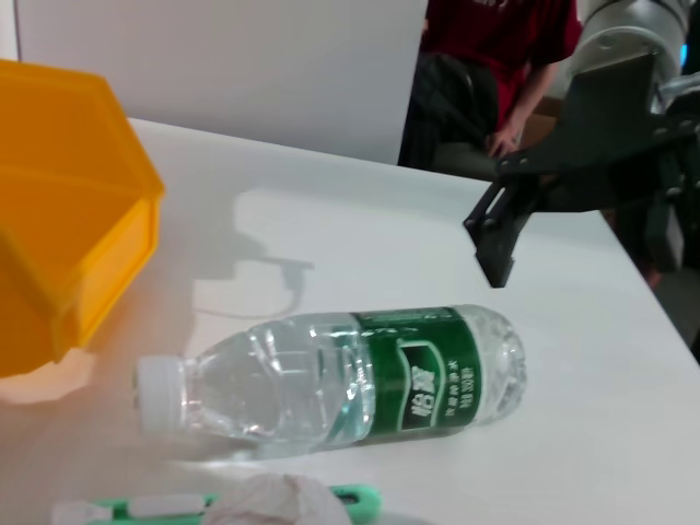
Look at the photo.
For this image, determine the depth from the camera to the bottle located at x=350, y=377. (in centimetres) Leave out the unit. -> 28.1
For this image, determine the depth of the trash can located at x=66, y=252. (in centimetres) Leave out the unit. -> 38.5
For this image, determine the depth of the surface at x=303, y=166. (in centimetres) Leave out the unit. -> 63.5
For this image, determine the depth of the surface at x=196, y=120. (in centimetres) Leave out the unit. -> 71.7
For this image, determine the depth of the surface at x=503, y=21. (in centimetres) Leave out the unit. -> 191.3
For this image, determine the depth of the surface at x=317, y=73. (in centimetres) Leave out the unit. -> 68.3
